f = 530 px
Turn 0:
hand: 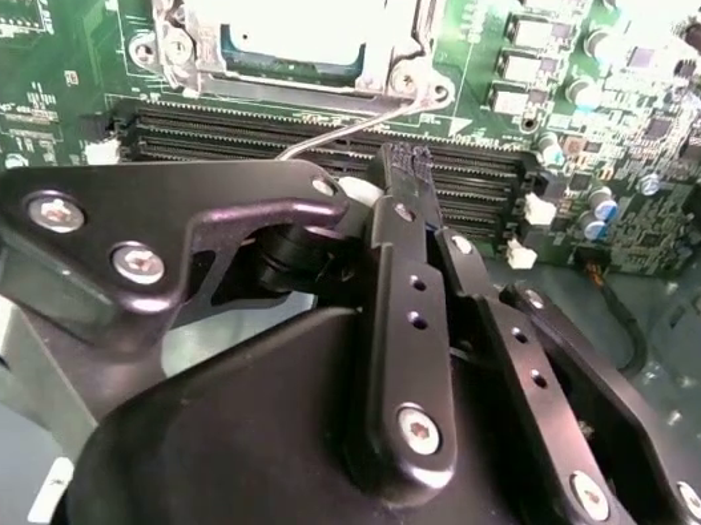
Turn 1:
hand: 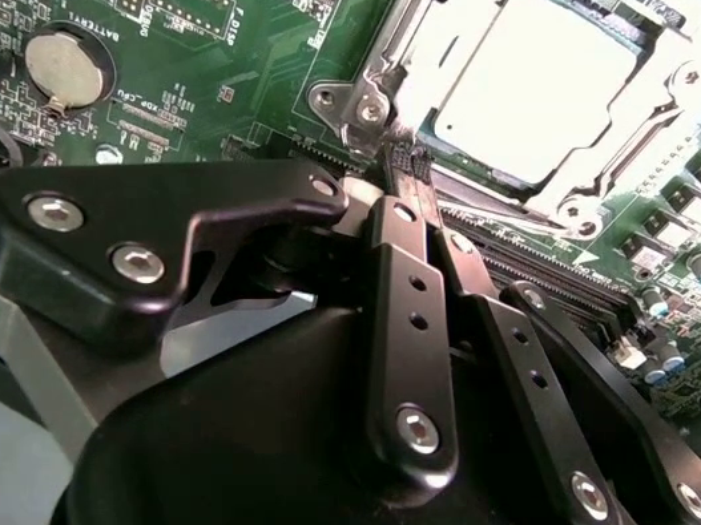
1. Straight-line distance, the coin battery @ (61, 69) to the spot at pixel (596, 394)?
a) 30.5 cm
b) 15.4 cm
b
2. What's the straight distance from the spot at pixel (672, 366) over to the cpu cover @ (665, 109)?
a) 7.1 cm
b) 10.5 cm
b
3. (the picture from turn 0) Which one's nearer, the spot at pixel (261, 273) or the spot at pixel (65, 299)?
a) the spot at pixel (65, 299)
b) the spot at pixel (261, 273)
a
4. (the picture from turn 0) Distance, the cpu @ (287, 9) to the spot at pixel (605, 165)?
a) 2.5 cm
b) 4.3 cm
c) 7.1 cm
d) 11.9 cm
d
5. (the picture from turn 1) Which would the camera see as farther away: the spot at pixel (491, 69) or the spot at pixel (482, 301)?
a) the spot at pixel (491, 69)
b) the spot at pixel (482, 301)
a
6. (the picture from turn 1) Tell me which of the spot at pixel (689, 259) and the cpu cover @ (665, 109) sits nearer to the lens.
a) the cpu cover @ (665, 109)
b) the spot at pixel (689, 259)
a
